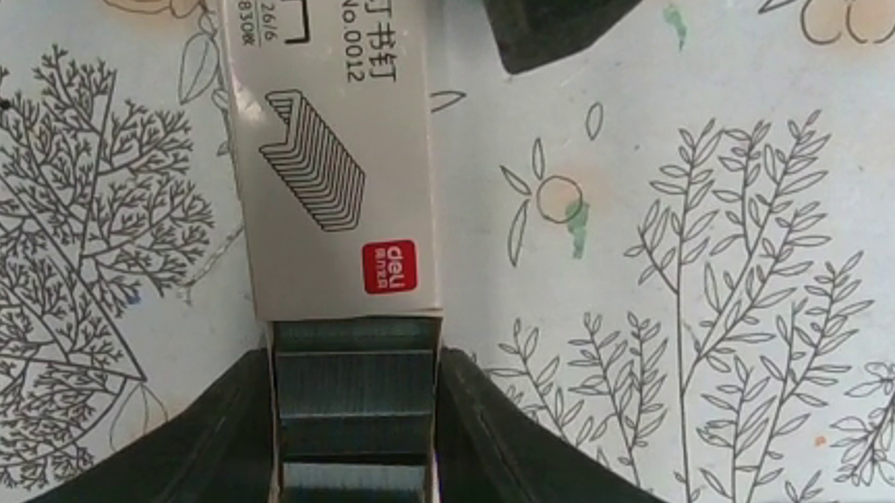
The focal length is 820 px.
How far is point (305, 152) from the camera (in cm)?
12.4
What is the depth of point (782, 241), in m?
0.14
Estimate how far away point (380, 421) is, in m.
0.14
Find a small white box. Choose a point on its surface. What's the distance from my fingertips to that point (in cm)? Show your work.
Where the fingertips would meet: pixel (353, 368), depth ~ 14.9 cm
Small white box: pixel (322, 42), depth ~ 11.9 cm
Forward = object depth - fingertip depth = 11.9 - 14.9 = -3.0 cm
Right of the fingertips ~ -0.4 cm
Down from the fingertips ~ -5.2 cm
Distance = sqrt(forward**2 + right**2 + down**2) = sqrt((-3.0)**2 + (-0.4)**2 + (-5.2)**2) = 6.0 cm
